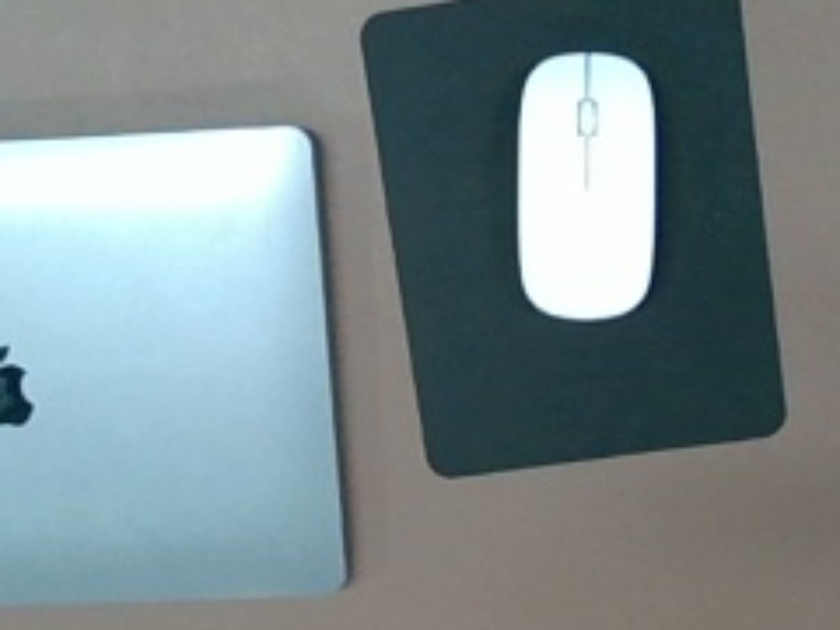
The real-world width of the white mouse at x=586, y=99 is close to 5.8 centimeters.
The physical length of the white mouse at x=586, y=99 comes to roughly 11.3 centimeters.
The white mouse at x=586, y=99 has a depth from the camera of 56.8 centimeters.
